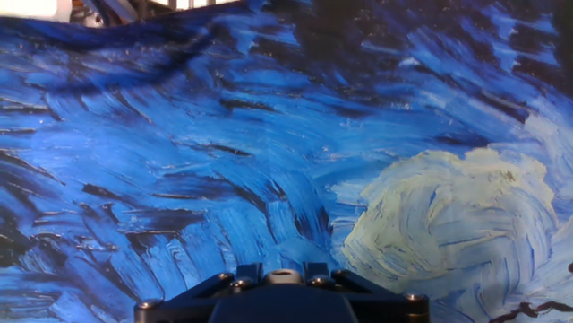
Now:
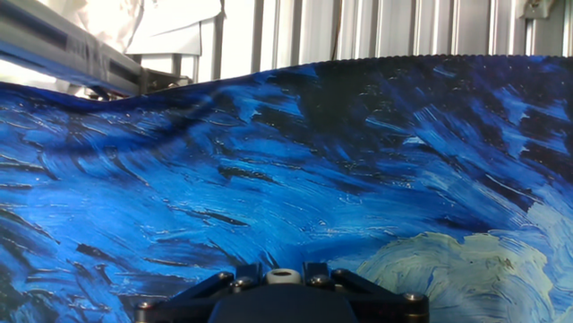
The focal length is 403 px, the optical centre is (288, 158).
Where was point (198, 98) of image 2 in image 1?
[195, 30]
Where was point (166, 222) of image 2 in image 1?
[172, 157]
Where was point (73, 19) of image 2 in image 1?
out of view
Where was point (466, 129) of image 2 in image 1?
[458, 47]
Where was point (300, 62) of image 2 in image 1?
out of view
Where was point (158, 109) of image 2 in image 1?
[156, 44]
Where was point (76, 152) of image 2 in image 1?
[79, 90]
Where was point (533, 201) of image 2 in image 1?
[528, 113]
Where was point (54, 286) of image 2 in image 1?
[61, 228]
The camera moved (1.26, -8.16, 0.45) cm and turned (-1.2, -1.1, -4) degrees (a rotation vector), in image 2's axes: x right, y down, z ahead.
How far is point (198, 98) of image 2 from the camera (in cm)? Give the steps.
In image 1: (195, 30)
Lens distortion: small
Without the rotation = (195, 30) rotated by (1.2, 1.1, 4) degrees = (212, 15)
Disparity in y = 15 - 98 = -83 px
Pixels from centre = 15 - 158 = -143 px
Depth = (focal length × move down - pixels from centre × move ahead) / disparity = (403 × (-8.16) - (-143) × 0.45) / (-83) = (-3288.48 - (-64.35)) / (-83) = -3224.13 / (-83) = 38.8 cm
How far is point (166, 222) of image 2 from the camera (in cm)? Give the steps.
In image 1: (172, 157)
Lens distortion: small
Without the rotation = (172, 157) rotated by (1.2, 1.1, 4) degrees = (181, 141)
Disparity in y = 141 - 222 = -81 px
Pixels from centre = 141 - 158 = -17 px
Depth = (focal length × move down - pixels from centre × move ahead) / disparity = (403 × (-8.16) - (-17) × 0.45) / (-81) = (-3288.48 - (-7.65)) / (-81) = -3280.83 / (-81) = 40.5 cm
